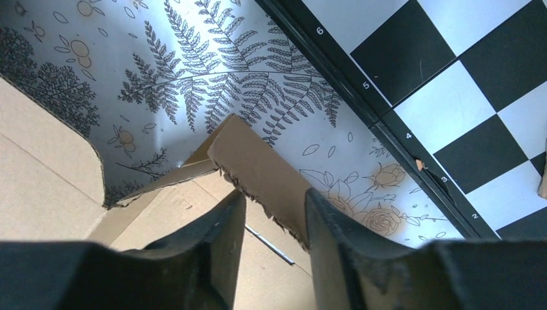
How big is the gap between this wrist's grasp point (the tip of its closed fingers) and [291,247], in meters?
0.093

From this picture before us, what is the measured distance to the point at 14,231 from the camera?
161 millimetres

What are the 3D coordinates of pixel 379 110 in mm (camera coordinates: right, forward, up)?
(54, 145, 25)

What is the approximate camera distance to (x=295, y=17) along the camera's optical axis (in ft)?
0.428

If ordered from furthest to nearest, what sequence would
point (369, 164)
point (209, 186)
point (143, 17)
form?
point (209, 186), point (369, 164), point (143, 17)

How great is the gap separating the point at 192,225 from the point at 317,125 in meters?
0.107

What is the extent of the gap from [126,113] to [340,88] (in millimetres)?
140

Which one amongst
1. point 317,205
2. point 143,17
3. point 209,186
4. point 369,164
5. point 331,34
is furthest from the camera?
point 209,186

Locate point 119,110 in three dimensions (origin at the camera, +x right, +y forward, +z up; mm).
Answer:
(-105, 185, 32)

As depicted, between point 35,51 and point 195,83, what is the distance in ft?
0.339

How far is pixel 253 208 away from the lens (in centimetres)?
21.0

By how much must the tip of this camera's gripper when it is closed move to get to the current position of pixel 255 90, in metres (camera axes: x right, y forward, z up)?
(-0.012, 0.020, 0.059)

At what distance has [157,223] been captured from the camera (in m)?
0.228

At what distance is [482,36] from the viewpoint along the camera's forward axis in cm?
12.5

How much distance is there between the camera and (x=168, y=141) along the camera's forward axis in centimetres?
19.2

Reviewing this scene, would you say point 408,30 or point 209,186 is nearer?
point 408,30

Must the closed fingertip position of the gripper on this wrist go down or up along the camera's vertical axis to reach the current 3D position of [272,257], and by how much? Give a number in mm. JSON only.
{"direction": "down", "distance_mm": 64}

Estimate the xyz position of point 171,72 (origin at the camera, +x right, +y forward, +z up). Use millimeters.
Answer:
(-64, 170, 52)

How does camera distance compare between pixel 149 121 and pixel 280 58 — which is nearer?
pixel 280 58

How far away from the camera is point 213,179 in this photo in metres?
0.202

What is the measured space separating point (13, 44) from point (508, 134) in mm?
292

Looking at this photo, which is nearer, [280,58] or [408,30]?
[408,30]

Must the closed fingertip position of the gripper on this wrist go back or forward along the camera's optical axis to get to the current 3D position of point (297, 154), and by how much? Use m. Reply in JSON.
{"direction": "forward", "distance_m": 0.036}

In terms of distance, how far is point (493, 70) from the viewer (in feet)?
0.428

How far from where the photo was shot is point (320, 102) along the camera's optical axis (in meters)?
0.168

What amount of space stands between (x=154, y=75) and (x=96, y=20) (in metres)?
0.042
